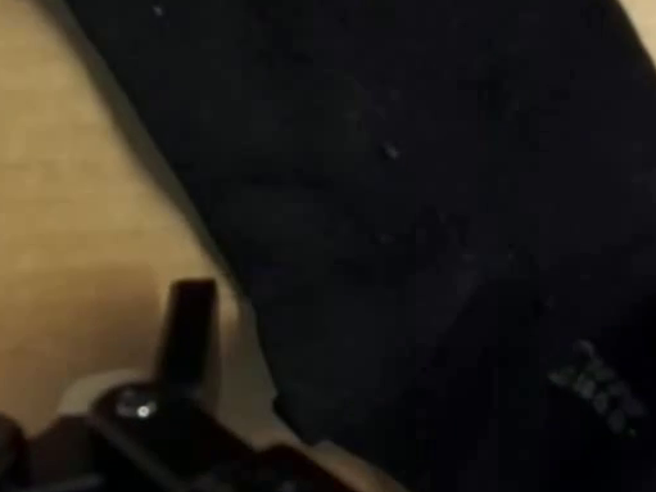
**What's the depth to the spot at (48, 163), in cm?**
Approx. 16.2cm

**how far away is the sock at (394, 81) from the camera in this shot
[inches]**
Approx. 6.1in

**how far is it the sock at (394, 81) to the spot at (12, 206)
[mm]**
Approx. 70mm

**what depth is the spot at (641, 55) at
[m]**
Approx. 0.160m

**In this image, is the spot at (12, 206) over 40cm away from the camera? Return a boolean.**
False

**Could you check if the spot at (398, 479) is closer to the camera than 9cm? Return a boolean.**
False

